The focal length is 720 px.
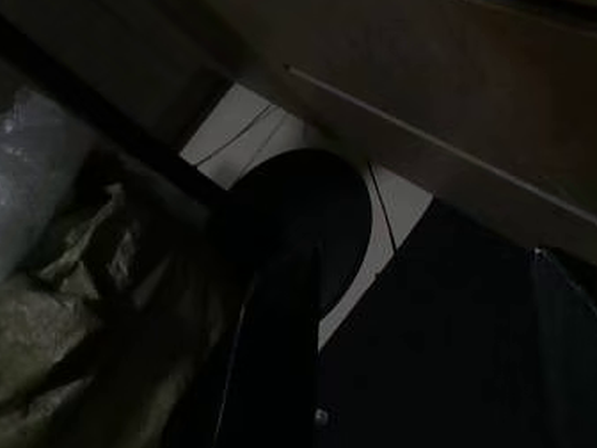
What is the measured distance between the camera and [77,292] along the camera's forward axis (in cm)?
82.1

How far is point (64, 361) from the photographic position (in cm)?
82.6

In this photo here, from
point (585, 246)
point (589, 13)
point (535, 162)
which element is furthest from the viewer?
point (585, 246)

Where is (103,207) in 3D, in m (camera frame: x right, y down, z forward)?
(-0.221, -0.022, 0.847)

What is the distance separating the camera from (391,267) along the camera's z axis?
96.4 cm

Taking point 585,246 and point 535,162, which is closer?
point 535,162

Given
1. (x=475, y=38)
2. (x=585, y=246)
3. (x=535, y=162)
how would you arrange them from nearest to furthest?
(x=475, y=38) < (x=535, y=162) < (x=585, y=246)

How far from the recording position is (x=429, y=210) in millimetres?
966

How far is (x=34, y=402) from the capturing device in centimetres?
84.5

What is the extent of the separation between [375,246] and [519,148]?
1.779ft

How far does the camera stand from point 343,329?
3.187 feet

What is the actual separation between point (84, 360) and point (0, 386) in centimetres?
8.8

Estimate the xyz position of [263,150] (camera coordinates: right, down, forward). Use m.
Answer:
(-0.058, -0.131, 1.241)

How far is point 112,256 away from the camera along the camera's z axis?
86.3cm

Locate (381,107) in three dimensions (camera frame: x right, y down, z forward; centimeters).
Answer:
(7.6, -10.8, 64.5)

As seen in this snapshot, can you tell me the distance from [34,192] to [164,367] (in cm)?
26.1

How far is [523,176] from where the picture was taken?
1.704ft

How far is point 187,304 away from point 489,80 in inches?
25.21

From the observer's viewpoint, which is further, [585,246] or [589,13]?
[585,246]

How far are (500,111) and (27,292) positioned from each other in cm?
58.8

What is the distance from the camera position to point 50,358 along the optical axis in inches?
32.24
